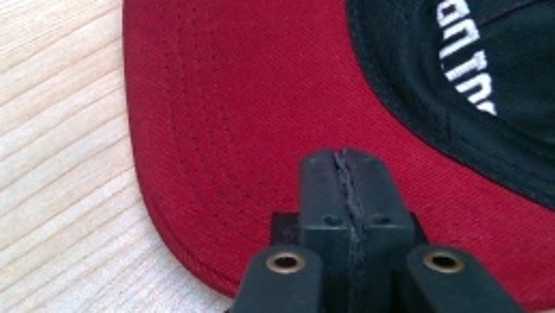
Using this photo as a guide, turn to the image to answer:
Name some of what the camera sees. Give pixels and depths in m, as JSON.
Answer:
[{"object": "red brim", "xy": [243, 88], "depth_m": 0.137}]

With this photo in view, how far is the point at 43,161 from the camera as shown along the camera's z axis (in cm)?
13.9

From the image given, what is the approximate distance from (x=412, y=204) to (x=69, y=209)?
9.3 cm

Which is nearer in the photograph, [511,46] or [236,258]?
[236,258]

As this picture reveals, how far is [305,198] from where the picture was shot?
8.5cm

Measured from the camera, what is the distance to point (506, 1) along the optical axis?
155 mm

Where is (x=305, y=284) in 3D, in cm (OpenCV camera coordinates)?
(0.4, 1.8, 6.6)

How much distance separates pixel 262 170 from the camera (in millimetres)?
120

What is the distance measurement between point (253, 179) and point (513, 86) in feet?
0.287

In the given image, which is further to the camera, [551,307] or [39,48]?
[39,48]

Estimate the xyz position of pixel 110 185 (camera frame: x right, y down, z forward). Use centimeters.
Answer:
(-4.8, 0.8, 13.6)

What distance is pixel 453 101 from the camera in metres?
0.126

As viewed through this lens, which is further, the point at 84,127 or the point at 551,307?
the point at 84,127

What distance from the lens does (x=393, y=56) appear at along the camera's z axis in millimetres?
140

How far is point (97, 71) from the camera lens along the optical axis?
156 mm

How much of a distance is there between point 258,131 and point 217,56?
32 mm

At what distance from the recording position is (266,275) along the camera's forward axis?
0.225 ft
